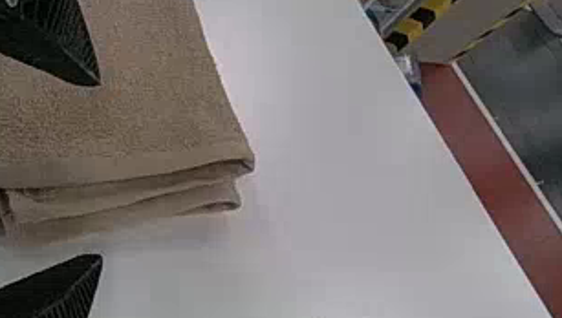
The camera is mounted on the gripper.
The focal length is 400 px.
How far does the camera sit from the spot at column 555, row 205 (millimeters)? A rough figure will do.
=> 2832
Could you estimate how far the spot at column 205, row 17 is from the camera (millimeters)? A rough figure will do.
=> 395
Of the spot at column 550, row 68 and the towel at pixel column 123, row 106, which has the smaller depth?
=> towel at pixel column 123, row 106
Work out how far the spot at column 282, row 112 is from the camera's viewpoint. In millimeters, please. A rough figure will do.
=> 387
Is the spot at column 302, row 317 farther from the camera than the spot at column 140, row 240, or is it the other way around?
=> spot at column 302, row 317
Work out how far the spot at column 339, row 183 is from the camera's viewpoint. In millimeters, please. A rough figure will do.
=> 381
